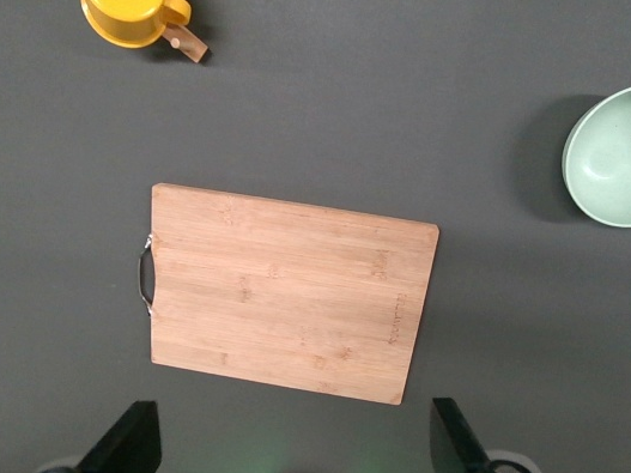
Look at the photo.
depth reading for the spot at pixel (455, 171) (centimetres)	51.0
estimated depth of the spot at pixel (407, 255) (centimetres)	52.9
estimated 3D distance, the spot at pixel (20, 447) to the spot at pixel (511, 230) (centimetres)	75.8
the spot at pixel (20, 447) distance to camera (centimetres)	68.8
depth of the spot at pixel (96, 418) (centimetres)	65.7
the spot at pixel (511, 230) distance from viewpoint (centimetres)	52.0
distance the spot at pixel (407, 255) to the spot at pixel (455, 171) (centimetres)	10.7
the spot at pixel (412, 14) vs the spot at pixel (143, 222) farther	spot at pixel (143, 222)
